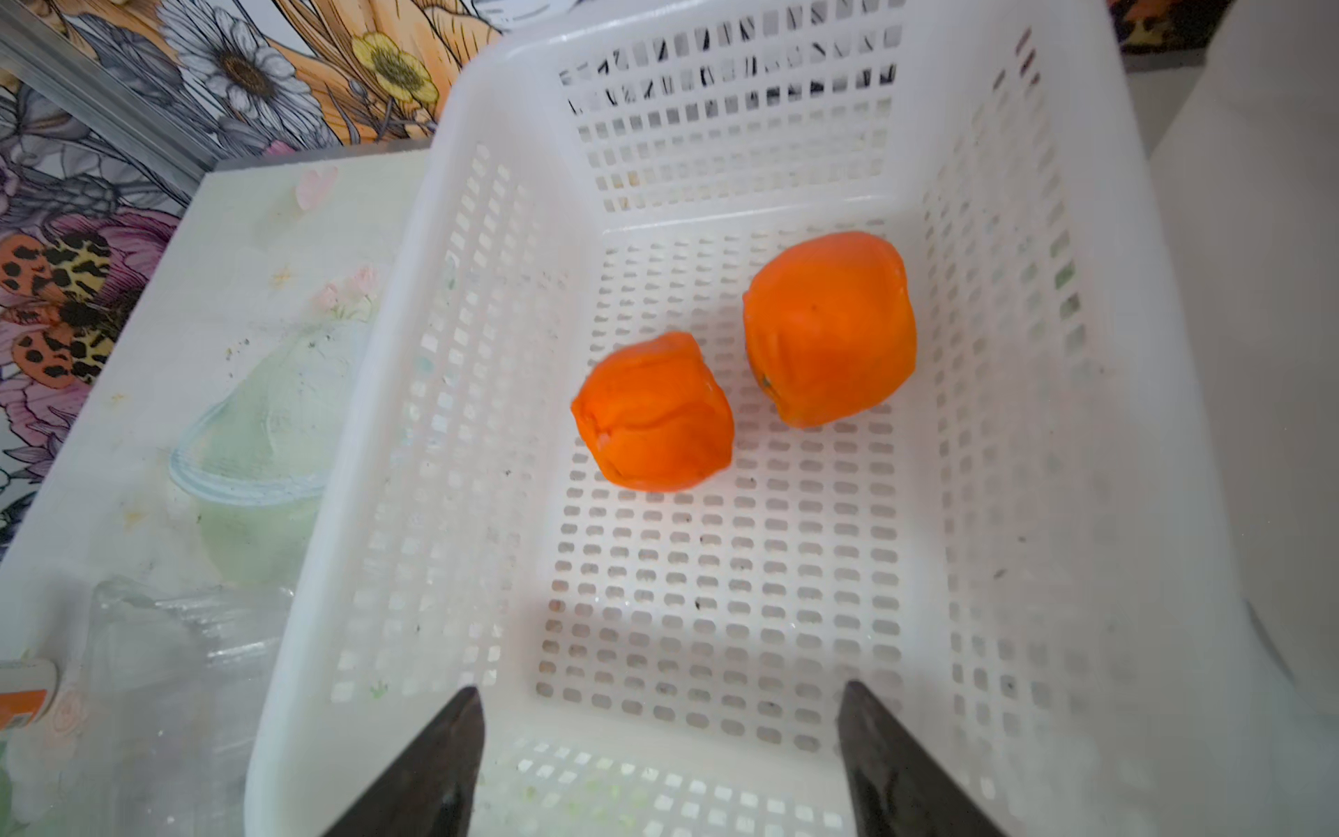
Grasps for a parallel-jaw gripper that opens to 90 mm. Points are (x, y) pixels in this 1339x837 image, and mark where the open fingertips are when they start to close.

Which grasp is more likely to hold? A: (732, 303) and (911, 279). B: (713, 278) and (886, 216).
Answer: A

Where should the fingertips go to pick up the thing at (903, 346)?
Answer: [[732, 352], [917, 308]]

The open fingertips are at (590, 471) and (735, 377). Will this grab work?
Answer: Yes

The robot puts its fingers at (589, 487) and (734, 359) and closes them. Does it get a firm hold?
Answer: Yes

